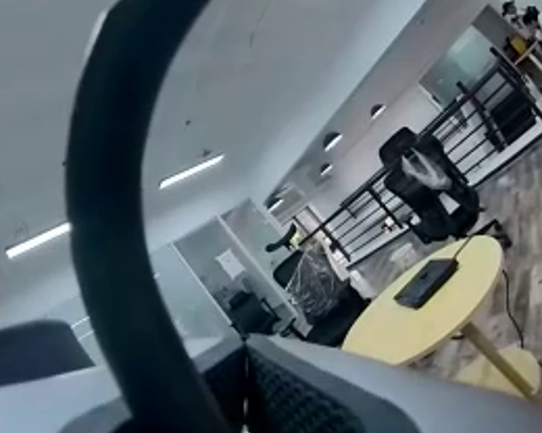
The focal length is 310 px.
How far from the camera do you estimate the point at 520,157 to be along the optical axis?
3.265 m

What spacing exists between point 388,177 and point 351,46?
2737 mm

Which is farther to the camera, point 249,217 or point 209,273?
point 249,217

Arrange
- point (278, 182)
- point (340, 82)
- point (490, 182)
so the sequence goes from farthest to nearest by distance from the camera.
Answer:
1. point (278, 182)
2. point (340, 82)
3. point (490, 182)

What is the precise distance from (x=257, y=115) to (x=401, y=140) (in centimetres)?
387.8

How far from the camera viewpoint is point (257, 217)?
6480mm

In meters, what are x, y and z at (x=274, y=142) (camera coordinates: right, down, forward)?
(0.068, -1.366, 5.674)

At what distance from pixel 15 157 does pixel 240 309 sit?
378.3 cm

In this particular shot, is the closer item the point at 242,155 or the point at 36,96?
the point at 36,96

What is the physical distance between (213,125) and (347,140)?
3331 millimetres

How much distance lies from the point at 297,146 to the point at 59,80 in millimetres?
3839

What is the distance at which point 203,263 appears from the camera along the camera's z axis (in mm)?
5235

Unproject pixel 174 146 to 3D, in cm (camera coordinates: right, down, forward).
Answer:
(-172.6, -123.8, 530.5)

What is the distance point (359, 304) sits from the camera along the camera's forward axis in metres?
2.316

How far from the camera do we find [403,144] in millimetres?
2142

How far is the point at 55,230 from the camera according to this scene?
10.684ft

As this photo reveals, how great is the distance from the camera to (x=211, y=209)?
232.36 inches

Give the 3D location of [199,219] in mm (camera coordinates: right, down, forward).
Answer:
(-1316, 68, 5644)

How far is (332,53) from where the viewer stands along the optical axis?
13.698ft

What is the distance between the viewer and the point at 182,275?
4926 mm

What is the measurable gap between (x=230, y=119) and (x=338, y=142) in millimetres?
3011

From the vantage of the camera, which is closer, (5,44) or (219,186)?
(5,44)

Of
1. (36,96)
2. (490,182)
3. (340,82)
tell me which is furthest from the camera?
(340,82)
